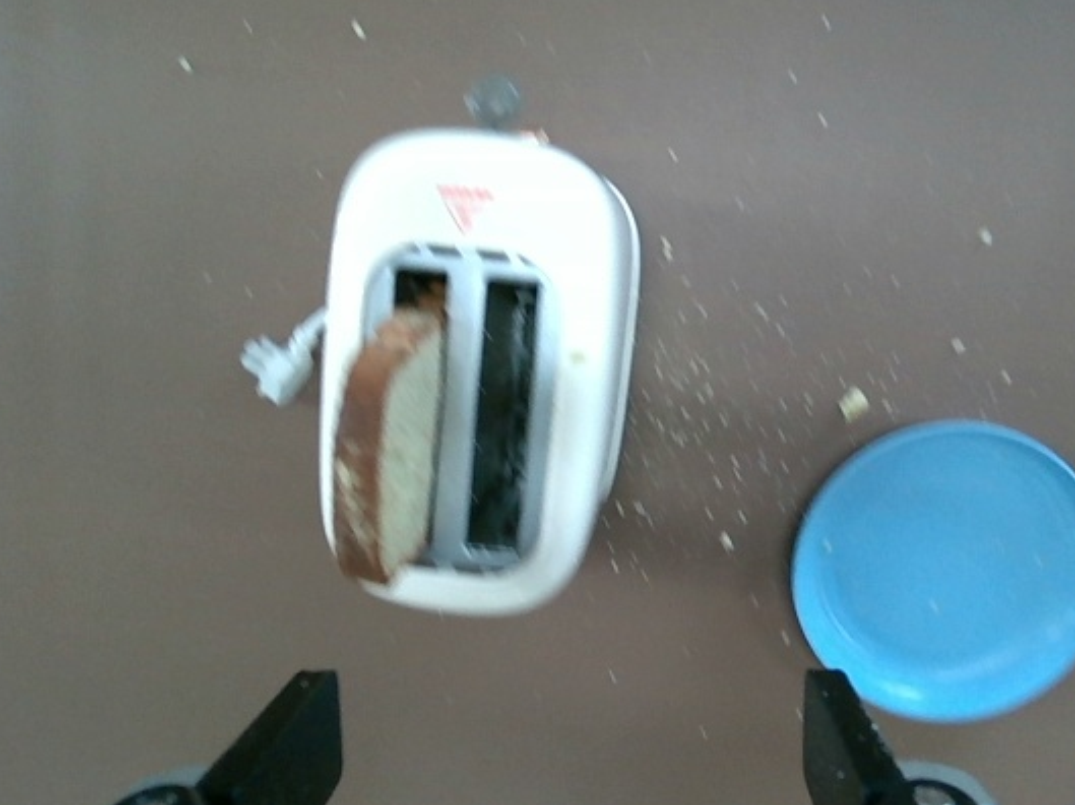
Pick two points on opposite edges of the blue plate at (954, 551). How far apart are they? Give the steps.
Real span ≈ 19.9 cm
Edge pixels: (952, 421), (952, 720)
Apparent span = 720 - 421 = 299 px
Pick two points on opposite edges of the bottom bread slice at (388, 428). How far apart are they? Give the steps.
Real span ≈ 10.9 cm
Edge pixels: (374, 580), (399, 310)
Apparent span = √((399 - 374)² + (580 - 310)²) = 271 px
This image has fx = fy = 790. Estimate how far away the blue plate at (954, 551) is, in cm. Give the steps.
Distance from the camera = focal length · real span / apparent span = 790 · 19.9 / 299 = 52.6 cm
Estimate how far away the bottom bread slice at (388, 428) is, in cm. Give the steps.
Distance from the camera = focal length · real span / apparent span = 790 · 10.9 / 271 = 31.8 cm
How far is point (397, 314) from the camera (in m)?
0.33
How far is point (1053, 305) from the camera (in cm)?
49.1
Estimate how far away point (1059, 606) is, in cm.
50.8
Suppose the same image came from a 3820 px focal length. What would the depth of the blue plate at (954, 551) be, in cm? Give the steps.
Distance from the camera = focal length · real span / apparent span = 3820 · 19.9 / 299 = 254.2 cm
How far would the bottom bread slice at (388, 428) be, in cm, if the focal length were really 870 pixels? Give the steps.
Distance from the camera = focal length · real span / apparent span = 870 · 10.9 / 271 = 35.0 cm
